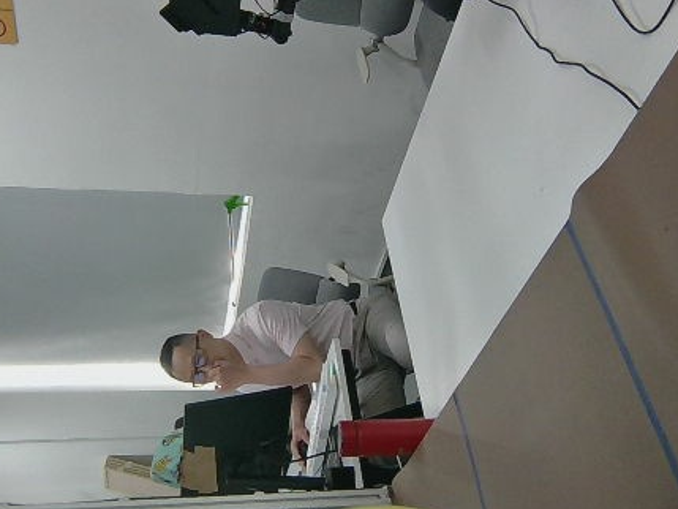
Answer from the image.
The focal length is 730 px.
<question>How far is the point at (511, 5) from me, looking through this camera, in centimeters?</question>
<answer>roughly 118 cm</answer>
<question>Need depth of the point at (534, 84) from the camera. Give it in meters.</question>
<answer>roughly 1.11 m</answer>
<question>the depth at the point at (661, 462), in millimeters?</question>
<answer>roughly 667 mm</answer>
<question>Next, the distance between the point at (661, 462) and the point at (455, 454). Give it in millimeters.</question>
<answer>roughly 481 mm</answer>
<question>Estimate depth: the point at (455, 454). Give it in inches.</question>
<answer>roughly 44 in</answer>
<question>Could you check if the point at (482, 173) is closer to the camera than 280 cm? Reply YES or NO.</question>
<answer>YES</answer>
